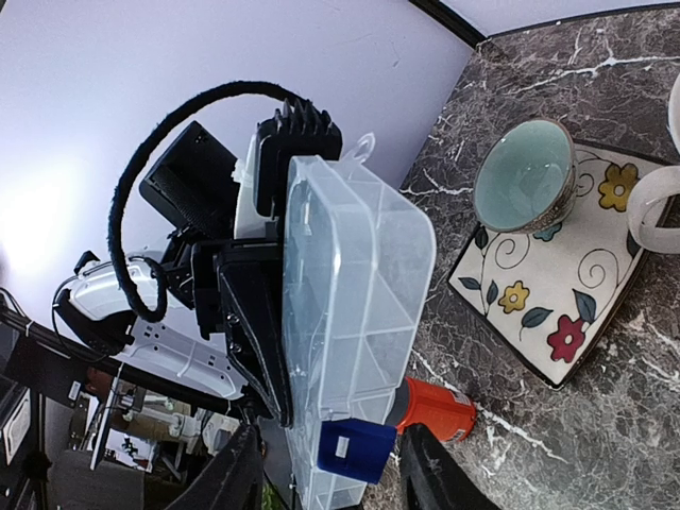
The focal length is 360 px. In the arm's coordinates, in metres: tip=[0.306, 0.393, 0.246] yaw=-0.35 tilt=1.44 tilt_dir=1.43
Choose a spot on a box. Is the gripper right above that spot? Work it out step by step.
Box: pixel (356, 308)
Going straight down, the gripper lands at: (331, 440)
Offset right in the picture ≈ 0.039 m
Offset up in the picture ≈ 0.012 m
Picture right, in the arm's axes = (cos(yaw), sin(yaw)) = (cos(-0.35), sin(-0.35)) = (0.939, -0.343)
Picture up, in the arm's axes = (-sin(yaw), cos(yaw)) = (0.343, 0.939)
Move = offset right × picture right + offset up × picture up = 0.039 × (0.939, -0.343) + 0.012 × (0.343, 0.939) = (0.041, -0.002) m
Goal = tip + move = (0.306, 0.393) + (0.041, -0.002) = (0.347, 0.391) m
Length of the move = √(0.041² + (-0.002)²) = 0.041 m
Lined up (within 0.02 m)? 0.041 ≥ 0.02, so no
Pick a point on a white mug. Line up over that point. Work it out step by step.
White mug: pixel (641, 210)
Going straight down, the gripper lands at: (331, 440)
Offset right in the picture ≈ 0.108 m
Offset up in the picture ≈ 0.080 m
Picture right, in the arm's axes = (cos(yaw), sin(yaw)) = (cos(-0.35), sin(-0.35)) = (0.939, -0.343)
Picture up, in the arm's axes = (-sin(yaw), cos(yaw)) = (0.343, 0.939)
Move = offset right × picture right + offset up × picture up = 0.108 × (0.939, -0.343) + 0.080 × (0.343, 0.939) = (0.129, 0.038) m
Goal = tip + move = (0.306, 0.393) + (0.129, 0.038) = (0.435, 0.431) m
Length of the move = √(0.129² + 0.038²) = 0.134 m
Lined up before moving (within 0.02 m)? 0.134 ≥ 0.02, so no
